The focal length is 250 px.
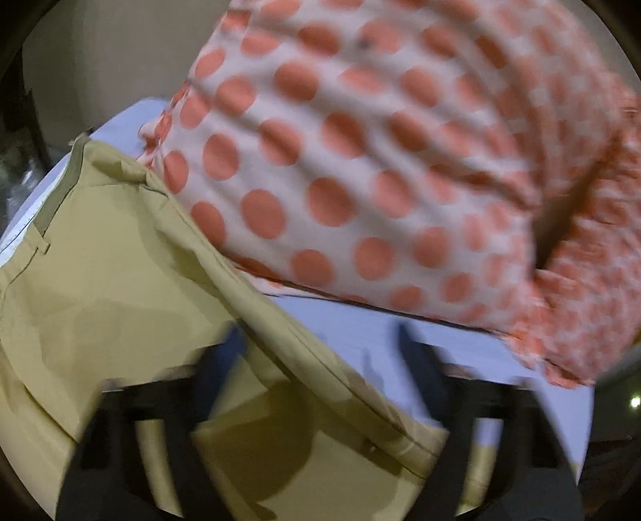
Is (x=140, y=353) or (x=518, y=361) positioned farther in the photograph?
(x=518, y=361)

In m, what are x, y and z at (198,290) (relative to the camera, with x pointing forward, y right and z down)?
(0.140, -0.076, 0.018)

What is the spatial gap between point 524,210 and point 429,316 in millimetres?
147

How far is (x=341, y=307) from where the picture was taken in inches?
6.85

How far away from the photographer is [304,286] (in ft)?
0.544

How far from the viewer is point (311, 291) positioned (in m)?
0.170

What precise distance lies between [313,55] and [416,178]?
99mm

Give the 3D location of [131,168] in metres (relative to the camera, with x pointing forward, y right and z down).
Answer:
(0.124, -0.131, -0.065)

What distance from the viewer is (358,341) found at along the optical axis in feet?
0.544

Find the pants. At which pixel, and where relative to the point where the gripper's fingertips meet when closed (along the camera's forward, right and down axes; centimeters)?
(120, 289), offset (-1.1, -12.8, -1.7)

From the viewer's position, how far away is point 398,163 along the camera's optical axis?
131mm

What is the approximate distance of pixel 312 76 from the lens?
0.363ft

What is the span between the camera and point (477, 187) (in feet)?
0.483

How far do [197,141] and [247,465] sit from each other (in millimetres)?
194

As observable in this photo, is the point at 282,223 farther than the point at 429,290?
No

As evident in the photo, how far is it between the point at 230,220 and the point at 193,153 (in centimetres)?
5.0

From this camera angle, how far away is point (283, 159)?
0.412 feet

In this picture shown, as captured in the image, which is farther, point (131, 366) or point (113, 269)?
point (113, 269)
